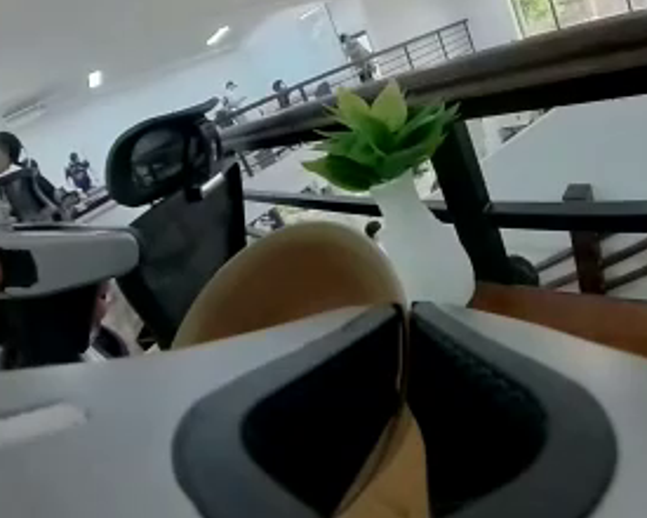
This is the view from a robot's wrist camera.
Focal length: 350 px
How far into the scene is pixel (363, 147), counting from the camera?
339 mm
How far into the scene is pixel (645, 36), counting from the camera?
188 mm
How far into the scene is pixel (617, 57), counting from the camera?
218 mm
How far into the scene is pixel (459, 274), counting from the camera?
419 mm
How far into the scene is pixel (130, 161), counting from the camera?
646 mm
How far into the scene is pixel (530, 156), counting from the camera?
1897 mm
